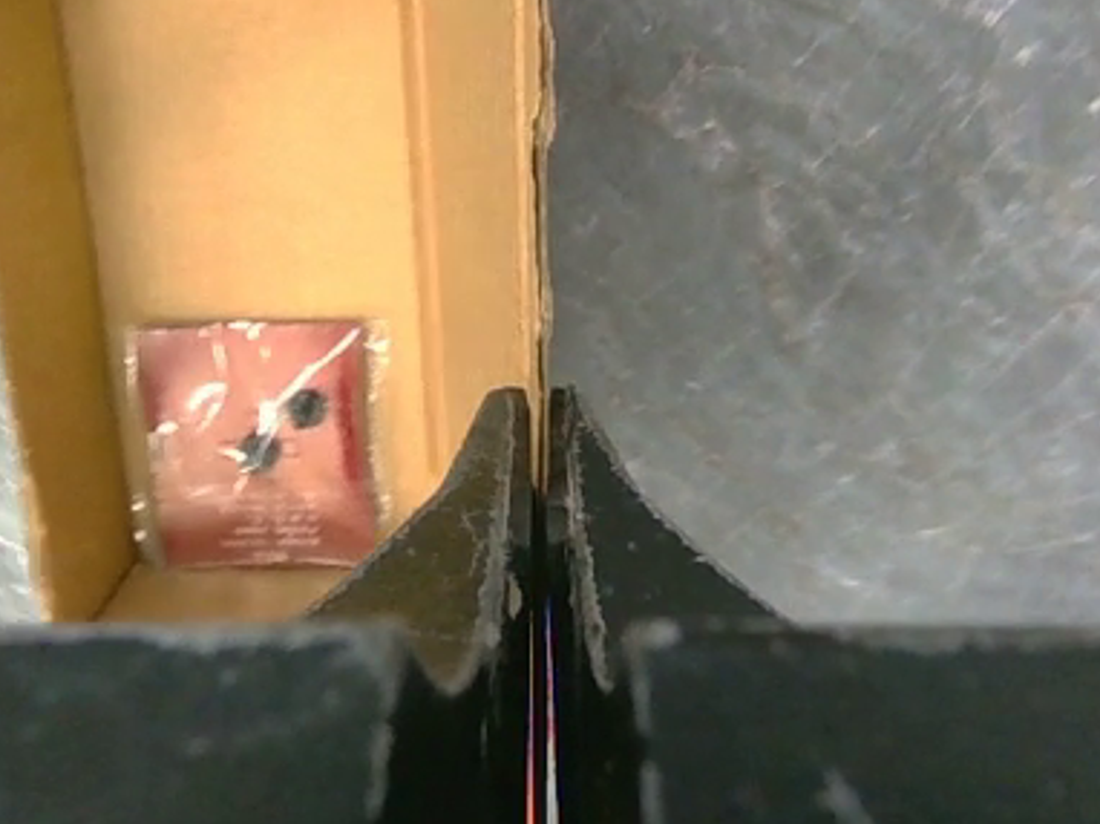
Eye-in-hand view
is the small red packet less than 10 centimetres across
A: Yes
B: No
Answer: A
Should the box @ <249, 102> be slid right or left to be centred horizontally, assuming the camera doesn't move?
A: right
B: left
Answer: A
Keeping the camera still, which direction would the small red packet have to move to be centred left-to-right in the image? Pick left or right.
A: right
B: left
Answer: A
To get the small red packet onto the box @ <249, 102>, is the required image direction down or up?
A: down
B: up
Answer: B
